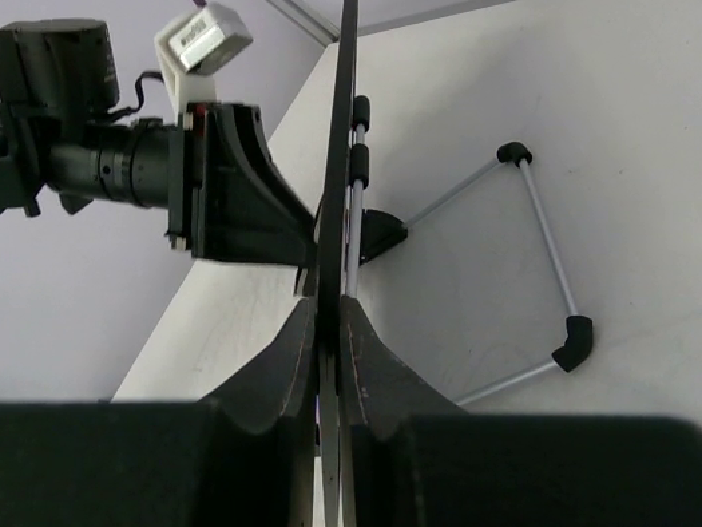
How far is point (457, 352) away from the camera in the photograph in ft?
0.964

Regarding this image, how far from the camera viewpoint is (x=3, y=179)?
0.327 m

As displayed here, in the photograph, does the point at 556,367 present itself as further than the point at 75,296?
No

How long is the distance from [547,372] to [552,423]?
0.751 ft

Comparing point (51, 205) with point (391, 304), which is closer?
point (391, 304)

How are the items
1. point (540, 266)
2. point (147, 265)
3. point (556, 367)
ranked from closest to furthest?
point (556, 367), point (540, 266), point (147, 265)

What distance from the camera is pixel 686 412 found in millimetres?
195

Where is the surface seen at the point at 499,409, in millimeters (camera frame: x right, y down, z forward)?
(72, 71, 256)

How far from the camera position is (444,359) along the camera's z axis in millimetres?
299

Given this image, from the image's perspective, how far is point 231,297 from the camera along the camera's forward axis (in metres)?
0.608

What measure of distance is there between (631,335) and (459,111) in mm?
241

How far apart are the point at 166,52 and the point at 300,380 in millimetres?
287

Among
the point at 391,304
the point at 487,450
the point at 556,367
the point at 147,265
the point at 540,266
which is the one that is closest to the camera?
the point at 487,450

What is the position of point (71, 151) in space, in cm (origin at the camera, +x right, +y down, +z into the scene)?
(-18.9, -7.6, 34.3)

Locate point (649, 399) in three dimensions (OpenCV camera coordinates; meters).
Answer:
(0.115, 0.052, 0.206)

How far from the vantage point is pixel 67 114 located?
1.070 ft

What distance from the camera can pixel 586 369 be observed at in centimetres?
23.1

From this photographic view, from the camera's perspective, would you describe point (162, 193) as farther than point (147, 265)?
No

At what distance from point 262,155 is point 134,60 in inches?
19.62

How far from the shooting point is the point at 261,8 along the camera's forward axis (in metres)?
0.781

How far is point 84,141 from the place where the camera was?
0.342 meters

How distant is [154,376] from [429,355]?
51.1 centimetres

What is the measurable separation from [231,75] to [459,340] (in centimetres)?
64.8
